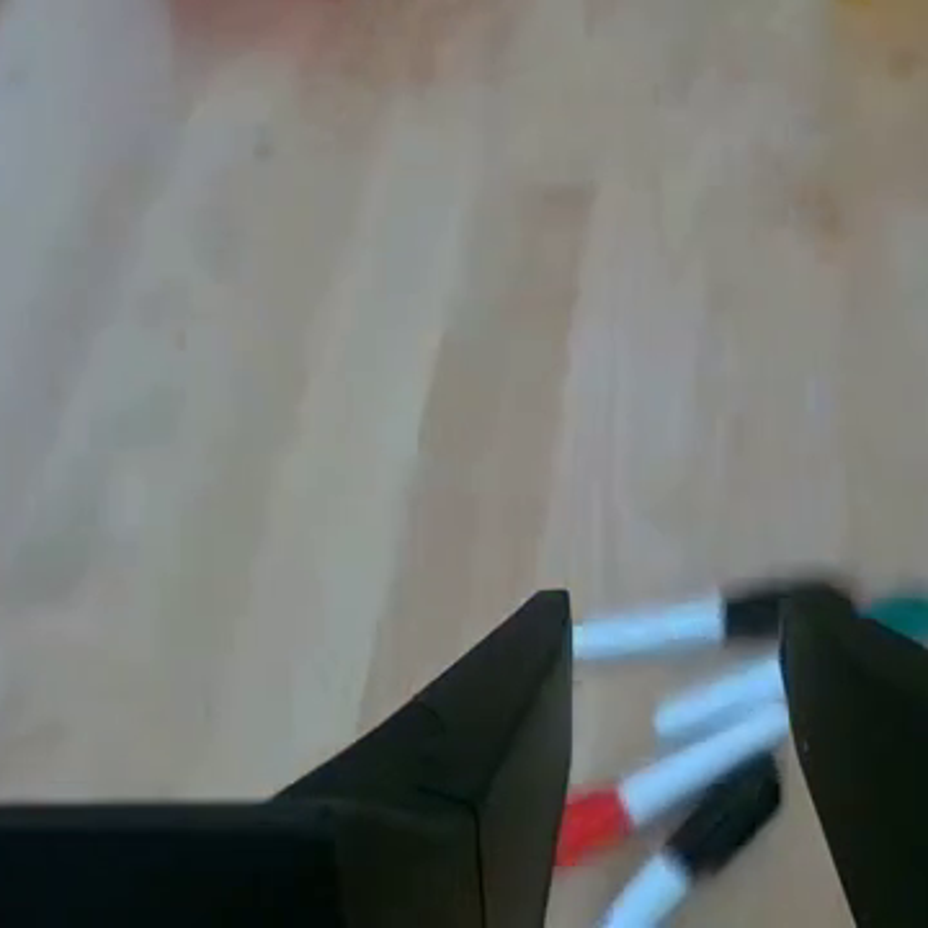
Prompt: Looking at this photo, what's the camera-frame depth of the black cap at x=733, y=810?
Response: 219 mm.

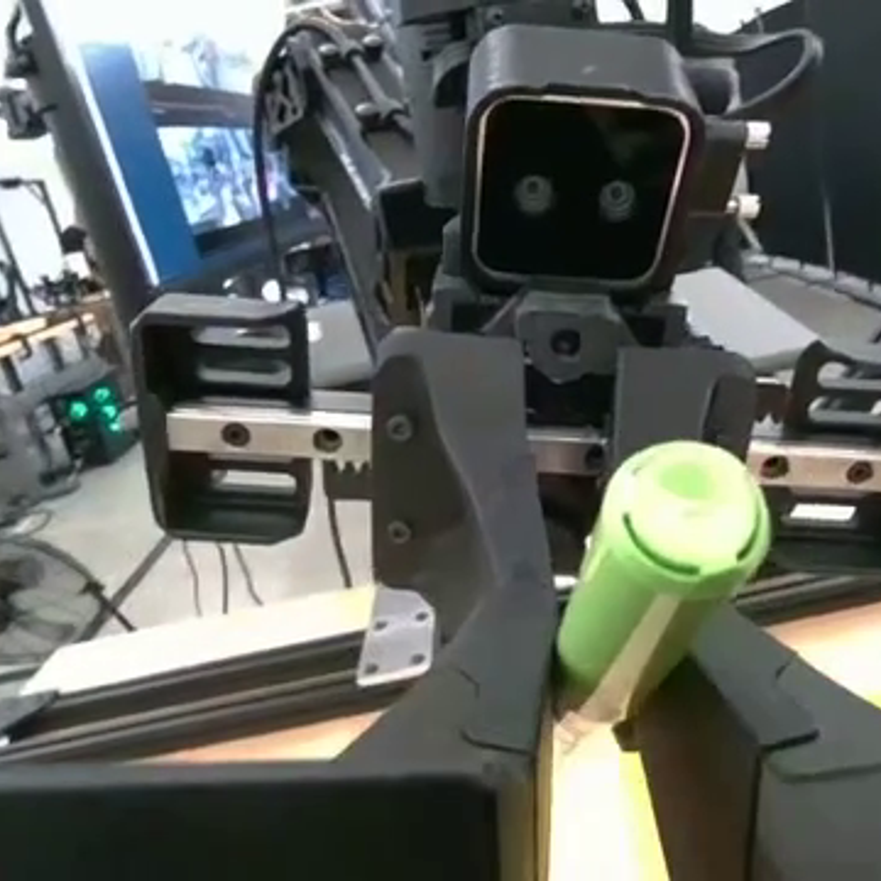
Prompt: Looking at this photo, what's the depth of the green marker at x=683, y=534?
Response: 63 mm.

